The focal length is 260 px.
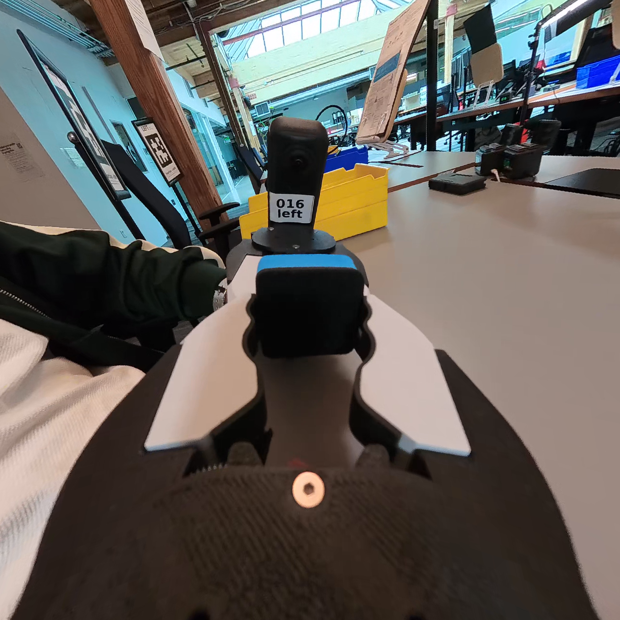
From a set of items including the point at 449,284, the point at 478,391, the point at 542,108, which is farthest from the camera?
the point at 542,108

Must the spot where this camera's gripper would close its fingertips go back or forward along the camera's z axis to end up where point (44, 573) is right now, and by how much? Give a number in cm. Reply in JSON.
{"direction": "back", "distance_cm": 10.3}

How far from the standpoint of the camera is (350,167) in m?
0.821

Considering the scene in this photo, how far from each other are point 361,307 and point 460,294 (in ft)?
0.727

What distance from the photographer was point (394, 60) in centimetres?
102.3

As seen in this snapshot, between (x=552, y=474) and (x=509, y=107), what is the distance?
101.58 inches

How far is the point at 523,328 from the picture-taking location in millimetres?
231

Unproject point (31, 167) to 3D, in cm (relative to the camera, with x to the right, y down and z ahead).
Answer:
(-314.7, -160.9, 293.5)

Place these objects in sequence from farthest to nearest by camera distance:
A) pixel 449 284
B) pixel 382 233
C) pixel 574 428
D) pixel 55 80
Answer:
pixel 55 80 → pixel 382 233 → pixel 449 284 → pixel 574 428

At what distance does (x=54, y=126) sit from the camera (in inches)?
122.48

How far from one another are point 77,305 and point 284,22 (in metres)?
7.211

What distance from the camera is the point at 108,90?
4318mm

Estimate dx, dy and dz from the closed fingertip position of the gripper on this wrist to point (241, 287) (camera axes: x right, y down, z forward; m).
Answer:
(-0.042, -0.007, 0.016)

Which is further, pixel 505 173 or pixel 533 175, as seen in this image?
pixel 505 173

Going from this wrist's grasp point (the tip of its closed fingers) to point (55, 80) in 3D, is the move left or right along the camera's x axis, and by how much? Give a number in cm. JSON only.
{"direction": "left", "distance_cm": 56.6}

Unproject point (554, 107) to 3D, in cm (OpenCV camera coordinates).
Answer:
(152.0, -125.9, 161.4)

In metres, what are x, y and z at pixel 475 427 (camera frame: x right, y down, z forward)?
(0.042, 0.030, 0.067)

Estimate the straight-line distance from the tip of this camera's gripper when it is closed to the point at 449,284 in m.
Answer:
0.239

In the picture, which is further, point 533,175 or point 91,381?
point 533,175

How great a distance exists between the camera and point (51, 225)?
315.1 centimetres

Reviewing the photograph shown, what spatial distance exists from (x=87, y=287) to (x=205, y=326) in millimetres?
346

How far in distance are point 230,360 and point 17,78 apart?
485.2 cm

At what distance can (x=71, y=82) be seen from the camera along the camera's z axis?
11.725 ft

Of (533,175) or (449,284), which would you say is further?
(533,175)

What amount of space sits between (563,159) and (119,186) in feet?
3.697

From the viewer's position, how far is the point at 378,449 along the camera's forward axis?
2.40 inches

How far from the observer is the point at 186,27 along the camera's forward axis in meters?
4.365
